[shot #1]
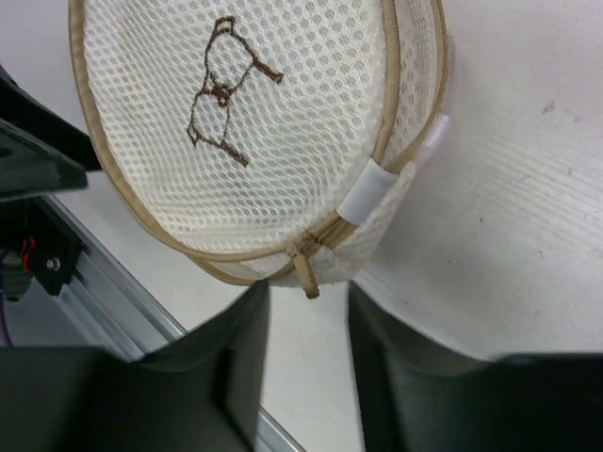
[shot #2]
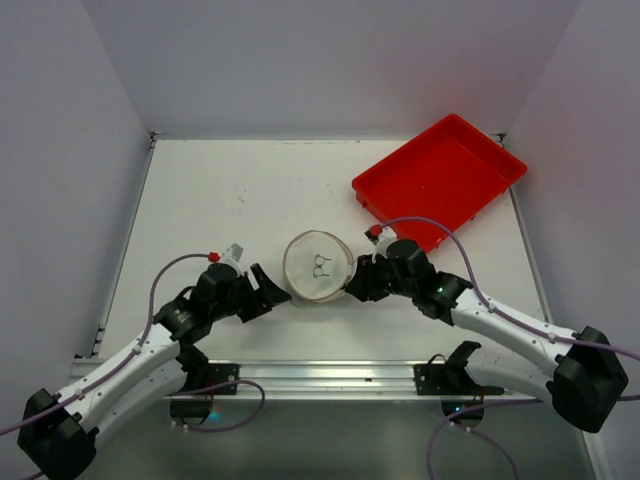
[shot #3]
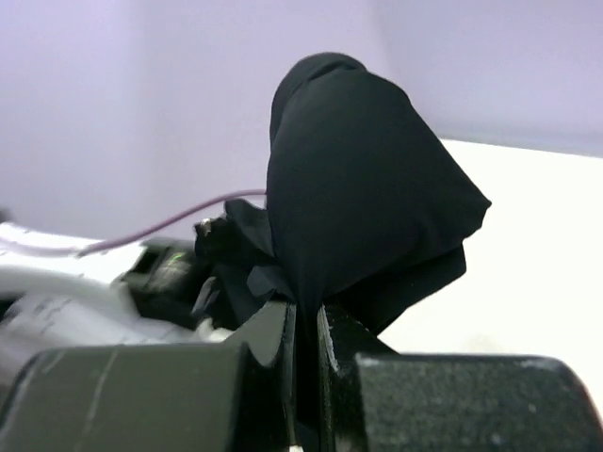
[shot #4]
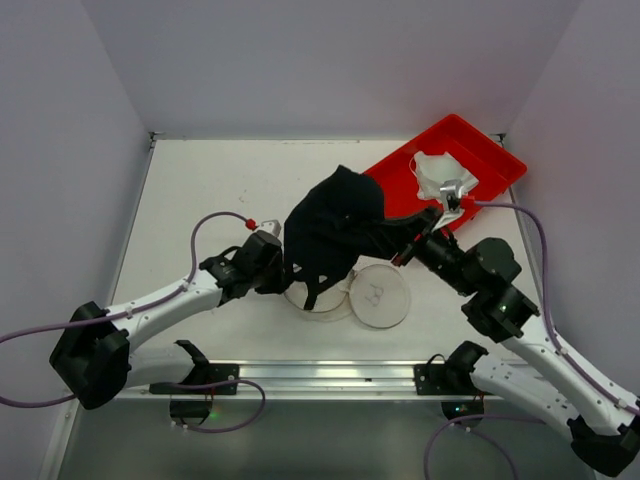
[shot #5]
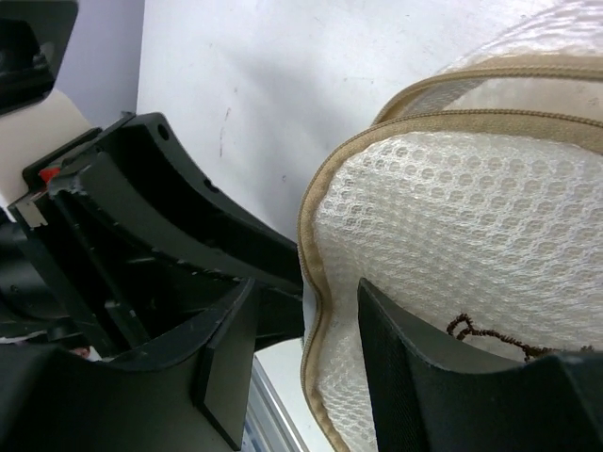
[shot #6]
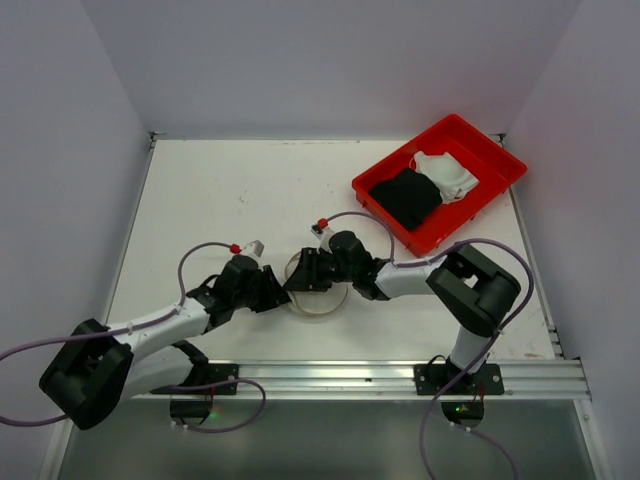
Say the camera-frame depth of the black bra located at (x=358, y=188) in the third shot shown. 12.5 cm
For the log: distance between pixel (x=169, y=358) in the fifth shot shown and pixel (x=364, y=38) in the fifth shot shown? 17.1 cm
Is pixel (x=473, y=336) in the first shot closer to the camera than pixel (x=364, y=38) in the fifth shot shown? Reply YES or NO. NO
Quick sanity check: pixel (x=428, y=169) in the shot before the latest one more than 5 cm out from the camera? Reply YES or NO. YES
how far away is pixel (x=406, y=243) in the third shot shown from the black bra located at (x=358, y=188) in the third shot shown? 2.5 cm
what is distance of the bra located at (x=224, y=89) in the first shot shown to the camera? 15.4 cm
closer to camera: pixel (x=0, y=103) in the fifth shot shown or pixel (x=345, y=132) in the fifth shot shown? Pixel (x=0, y=103) in the fifth shot shown
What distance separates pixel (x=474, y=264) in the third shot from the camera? 57.7 cm
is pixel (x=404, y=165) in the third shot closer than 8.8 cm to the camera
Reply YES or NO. NO
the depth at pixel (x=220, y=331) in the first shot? 8.8 cm
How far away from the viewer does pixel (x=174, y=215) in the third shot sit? 74.9 cm
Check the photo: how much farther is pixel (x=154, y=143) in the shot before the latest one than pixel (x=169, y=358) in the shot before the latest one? 8.4 cm
